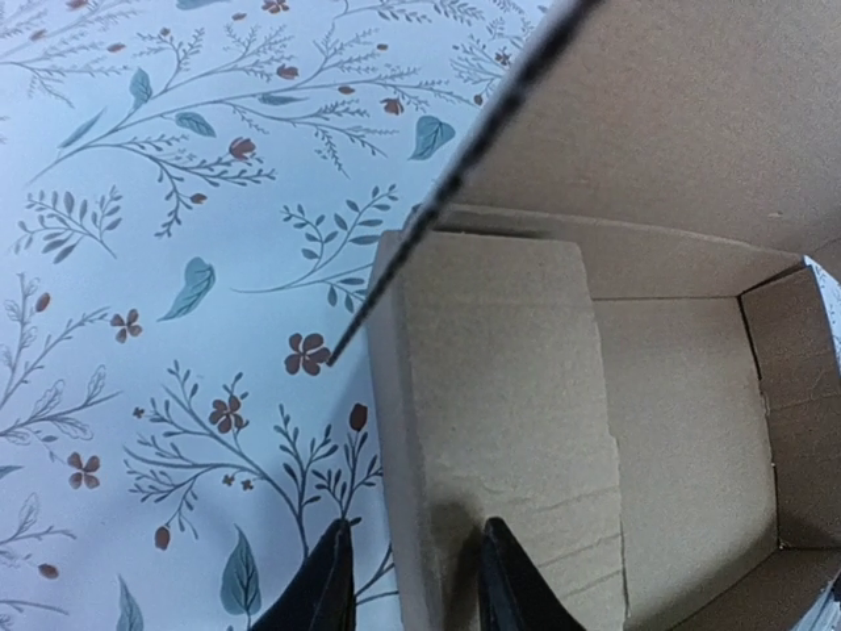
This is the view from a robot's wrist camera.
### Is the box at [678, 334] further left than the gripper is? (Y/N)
N

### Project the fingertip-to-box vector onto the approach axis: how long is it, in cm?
about 12.4 cm

